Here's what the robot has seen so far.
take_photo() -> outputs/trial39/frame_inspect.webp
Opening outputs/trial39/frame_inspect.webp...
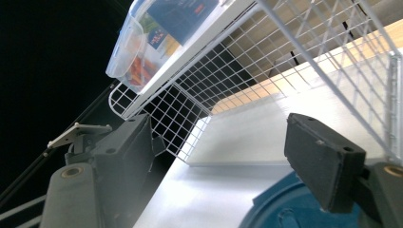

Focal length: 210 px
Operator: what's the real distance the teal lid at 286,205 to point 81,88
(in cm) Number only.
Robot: 143.9
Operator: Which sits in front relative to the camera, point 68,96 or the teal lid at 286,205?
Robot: teal lid at 286,205
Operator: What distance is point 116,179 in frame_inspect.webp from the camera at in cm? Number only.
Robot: 6.9
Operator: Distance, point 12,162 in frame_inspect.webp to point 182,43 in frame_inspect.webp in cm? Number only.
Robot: 129.2
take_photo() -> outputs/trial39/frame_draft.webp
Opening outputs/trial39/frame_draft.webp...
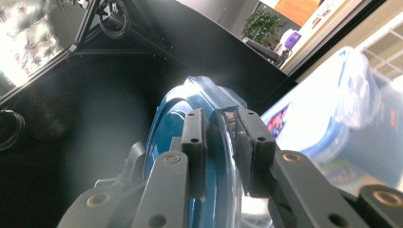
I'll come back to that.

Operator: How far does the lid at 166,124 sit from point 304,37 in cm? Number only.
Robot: 158.6
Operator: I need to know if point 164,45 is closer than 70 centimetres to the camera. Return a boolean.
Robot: false
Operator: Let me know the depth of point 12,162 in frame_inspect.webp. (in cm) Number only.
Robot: 104.6
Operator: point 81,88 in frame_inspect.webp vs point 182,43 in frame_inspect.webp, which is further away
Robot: point 81,88 in frame_inspect.webp
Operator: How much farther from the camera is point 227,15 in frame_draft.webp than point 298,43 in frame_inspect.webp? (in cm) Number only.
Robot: 463.8
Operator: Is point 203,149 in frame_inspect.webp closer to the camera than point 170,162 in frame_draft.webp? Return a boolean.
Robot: false
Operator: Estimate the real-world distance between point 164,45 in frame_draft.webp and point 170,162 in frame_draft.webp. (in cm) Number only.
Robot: 160.6
